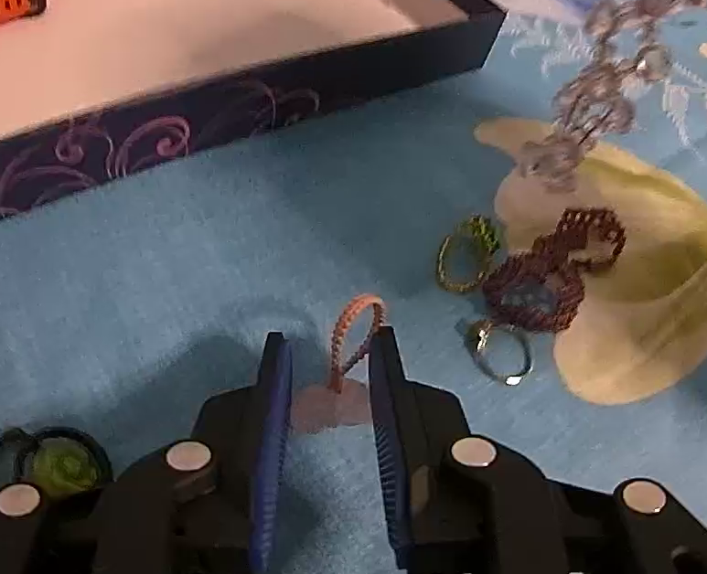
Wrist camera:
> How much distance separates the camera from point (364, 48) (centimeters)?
17.5 cm
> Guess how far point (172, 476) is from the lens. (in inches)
3.0 in
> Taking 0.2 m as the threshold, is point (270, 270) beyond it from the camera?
no
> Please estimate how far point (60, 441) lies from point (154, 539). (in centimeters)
6.1 cm
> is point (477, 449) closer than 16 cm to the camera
yes
